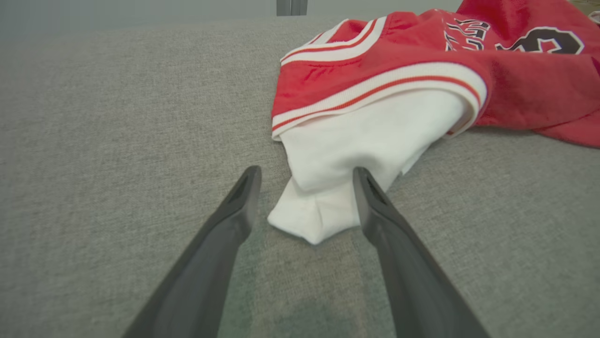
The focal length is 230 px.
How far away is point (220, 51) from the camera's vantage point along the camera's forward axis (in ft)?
0.65

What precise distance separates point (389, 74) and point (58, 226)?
0.18 m

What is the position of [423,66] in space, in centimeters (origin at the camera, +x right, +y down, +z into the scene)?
(6.1, -4.6, 11.1)

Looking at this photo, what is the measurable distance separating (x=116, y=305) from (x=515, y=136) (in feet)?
0.83

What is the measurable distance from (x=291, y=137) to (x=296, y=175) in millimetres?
26

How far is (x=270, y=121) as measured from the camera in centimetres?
14.9

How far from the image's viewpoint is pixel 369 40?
0.604 ft

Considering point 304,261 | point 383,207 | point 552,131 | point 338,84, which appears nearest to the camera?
point 383,207

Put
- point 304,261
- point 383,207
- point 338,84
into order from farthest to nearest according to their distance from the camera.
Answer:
point 338,84 > point 304,261 > point 383,207

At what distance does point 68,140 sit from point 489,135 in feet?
0.90

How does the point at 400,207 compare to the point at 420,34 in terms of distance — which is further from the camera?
the point at 420,34

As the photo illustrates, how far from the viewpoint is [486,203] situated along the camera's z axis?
0.417 ft

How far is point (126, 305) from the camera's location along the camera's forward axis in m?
0.09

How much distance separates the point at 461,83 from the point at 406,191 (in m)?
0.06

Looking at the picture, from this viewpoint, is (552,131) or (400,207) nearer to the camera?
(400,207)

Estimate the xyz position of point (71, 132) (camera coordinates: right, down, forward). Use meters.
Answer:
(-0.138, -0.017, 0.133)

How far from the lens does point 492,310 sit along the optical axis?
0.10 m

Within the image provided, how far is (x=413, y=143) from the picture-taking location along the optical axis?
10.5 cm

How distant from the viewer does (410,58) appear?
0.12 m

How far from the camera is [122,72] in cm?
17.1

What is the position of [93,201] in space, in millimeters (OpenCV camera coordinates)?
(-102, 20, 110)

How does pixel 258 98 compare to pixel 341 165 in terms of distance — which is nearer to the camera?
pixel 341 165
